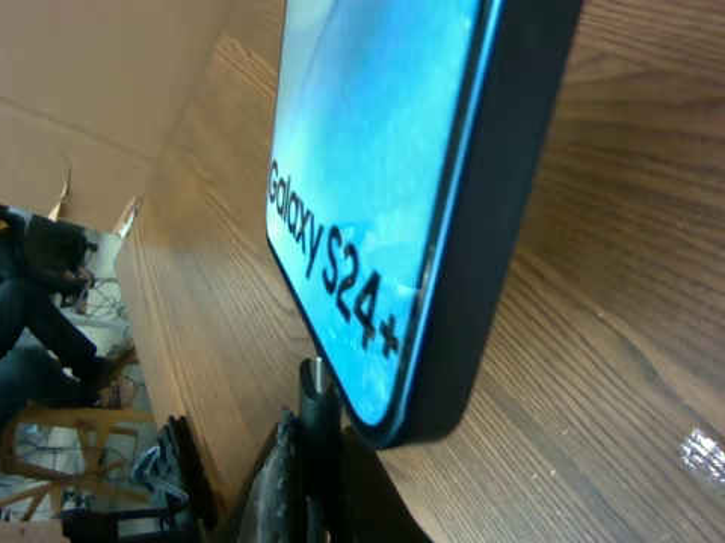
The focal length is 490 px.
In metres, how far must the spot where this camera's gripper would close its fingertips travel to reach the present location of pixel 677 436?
0.21

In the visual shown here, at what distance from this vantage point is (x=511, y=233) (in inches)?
1.81

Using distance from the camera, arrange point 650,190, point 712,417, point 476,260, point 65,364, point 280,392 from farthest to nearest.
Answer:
point 65,364 → point 280,392 → point 650,190 → point 712,417 → point 476,260

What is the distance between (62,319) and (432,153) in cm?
233.3

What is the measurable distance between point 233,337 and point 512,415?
31.5cm

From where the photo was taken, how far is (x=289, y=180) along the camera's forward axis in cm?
9.2

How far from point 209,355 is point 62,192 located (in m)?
0.41

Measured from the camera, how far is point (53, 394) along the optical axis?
5.640ft

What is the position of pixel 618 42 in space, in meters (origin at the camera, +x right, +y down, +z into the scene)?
(0.151, -0.136, 0.297)

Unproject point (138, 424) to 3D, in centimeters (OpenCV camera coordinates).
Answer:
(-93.9, 64.1, 199.0)

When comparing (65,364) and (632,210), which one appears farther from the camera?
(65,364)

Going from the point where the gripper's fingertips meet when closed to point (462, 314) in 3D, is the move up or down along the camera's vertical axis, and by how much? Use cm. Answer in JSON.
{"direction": "up", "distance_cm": 3.0}

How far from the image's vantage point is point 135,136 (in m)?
0.73

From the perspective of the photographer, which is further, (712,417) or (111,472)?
(111,472)

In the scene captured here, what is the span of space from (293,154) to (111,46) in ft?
2.34

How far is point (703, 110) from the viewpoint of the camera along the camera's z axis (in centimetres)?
25.9

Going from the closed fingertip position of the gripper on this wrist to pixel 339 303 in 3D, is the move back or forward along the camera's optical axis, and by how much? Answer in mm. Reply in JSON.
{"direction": "back", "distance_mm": 32}

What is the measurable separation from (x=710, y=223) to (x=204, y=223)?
1.715ft

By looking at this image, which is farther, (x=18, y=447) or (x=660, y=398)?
(x=18, y=447)

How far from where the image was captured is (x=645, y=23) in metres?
0.29

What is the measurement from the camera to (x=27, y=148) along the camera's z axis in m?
0.67

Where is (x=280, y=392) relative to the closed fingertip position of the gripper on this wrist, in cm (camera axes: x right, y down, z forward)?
(-6.8, 7.5, 34.2)

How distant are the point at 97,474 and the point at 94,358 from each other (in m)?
0.49

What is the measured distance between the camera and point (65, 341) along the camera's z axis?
1.95 meters

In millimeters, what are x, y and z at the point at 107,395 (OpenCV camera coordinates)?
(-1068, 522, 1987)

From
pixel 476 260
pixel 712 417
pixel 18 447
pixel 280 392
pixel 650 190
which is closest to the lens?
pixel 476 260

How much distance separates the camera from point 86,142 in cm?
70.2
